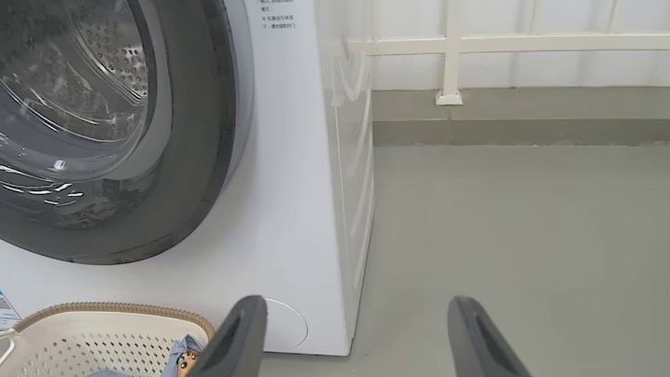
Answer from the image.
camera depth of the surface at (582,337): 0.63 m
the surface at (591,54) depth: 1.26 m
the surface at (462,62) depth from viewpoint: 1.32 m
